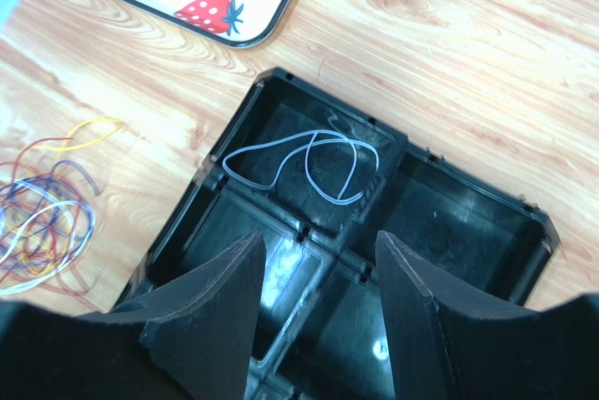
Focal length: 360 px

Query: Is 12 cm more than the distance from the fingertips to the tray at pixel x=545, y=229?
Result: No
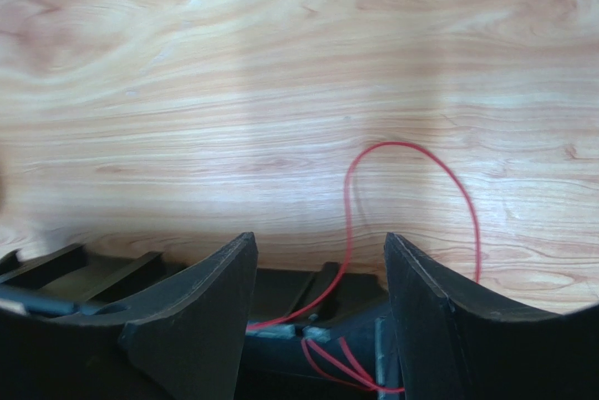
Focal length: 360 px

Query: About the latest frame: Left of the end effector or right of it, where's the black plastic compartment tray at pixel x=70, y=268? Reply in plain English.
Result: Left!
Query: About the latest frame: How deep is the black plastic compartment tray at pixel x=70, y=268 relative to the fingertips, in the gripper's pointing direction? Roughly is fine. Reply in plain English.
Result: Around 6 cm to go.
